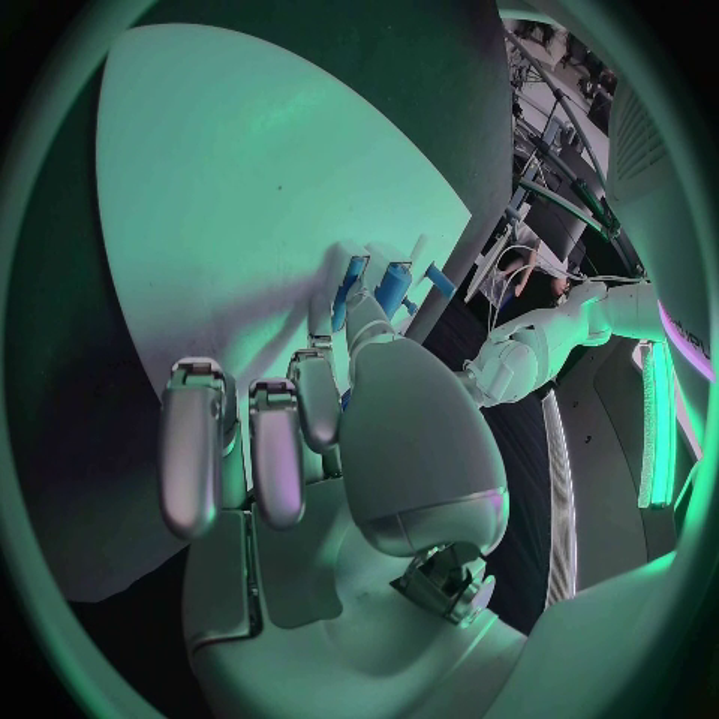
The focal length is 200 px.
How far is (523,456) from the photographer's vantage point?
133.8 centimetres

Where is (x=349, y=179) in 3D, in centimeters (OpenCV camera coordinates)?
(-0.2, -7.5, 9.0)

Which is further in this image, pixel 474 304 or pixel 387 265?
pixel 474 304

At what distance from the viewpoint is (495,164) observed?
0.699ft

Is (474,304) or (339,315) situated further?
(474,304)

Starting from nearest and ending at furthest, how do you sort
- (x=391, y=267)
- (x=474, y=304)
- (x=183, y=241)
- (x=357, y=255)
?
(x=183, y=241) → (x=357, y=255) → (x=391, y=267) → (x=474, y=304)

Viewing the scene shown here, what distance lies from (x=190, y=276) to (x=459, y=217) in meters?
0.31

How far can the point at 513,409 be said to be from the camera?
1.64m

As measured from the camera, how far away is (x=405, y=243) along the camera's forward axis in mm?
172

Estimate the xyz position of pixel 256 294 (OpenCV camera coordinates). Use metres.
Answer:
(-0.049, -0.026, 0.093)

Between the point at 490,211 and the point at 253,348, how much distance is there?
52.7 cm

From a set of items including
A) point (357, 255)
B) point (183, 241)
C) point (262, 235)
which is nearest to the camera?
point (183, 241)

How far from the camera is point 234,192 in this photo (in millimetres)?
56

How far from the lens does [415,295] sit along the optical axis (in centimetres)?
28.3

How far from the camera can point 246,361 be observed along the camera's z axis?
115 mm

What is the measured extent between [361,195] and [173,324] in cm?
11.0

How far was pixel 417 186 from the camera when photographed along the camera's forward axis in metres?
0.13

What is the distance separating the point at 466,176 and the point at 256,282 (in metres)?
0.25

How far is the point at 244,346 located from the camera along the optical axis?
10.7 centimetres

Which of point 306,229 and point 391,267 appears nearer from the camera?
point 306,229

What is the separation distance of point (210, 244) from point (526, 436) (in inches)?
93.51

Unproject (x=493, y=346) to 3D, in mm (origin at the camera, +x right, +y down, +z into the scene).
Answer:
(242, -17, 299)
